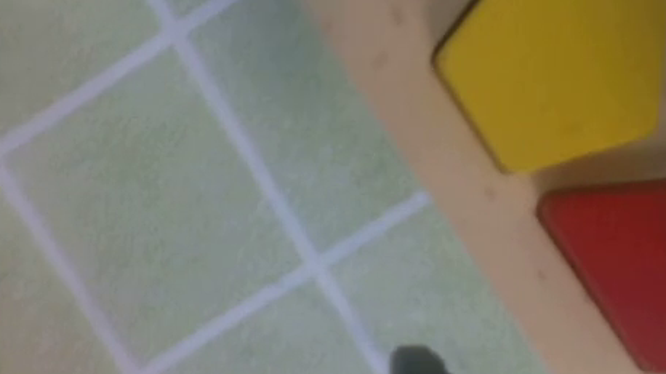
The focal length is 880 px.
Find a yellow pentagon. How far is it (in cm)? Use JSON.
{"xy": [559, 45], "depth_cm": 14.3}
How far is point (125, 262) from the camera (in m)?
0.158
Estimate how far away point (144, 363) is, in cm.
16.1
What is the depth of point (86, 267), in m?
0.159
